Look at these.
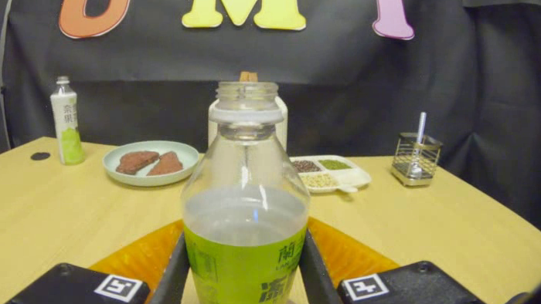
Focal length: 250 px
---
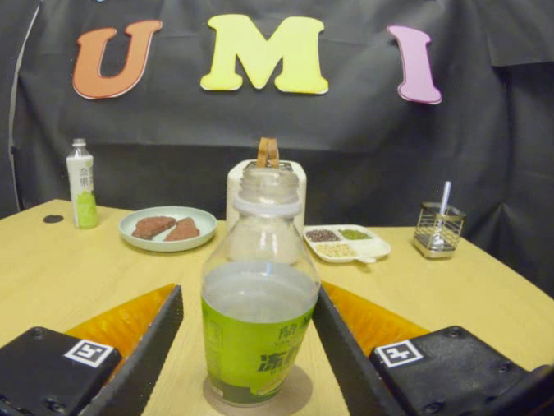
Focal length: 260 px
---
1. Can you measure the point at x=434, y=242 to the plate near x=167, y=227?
About 21.5 inches
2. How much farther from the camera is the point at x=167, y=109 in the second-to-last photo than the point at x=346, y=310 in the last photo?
18.7 inches
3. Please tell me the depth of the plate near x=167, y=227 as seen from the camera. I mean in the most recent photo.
About 20.4 inches
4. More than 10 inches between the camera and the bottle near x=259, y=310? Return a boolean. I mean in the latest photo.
False
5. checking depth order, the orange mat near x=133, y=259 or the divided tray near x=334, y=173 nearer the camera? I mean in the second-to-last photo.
The orange mat
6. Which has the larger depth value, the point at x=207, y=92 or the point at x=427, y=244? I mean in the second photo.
The point at x=207, y=92
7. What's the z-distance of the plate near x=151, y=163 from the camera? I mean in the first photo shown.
About 18.9 inches
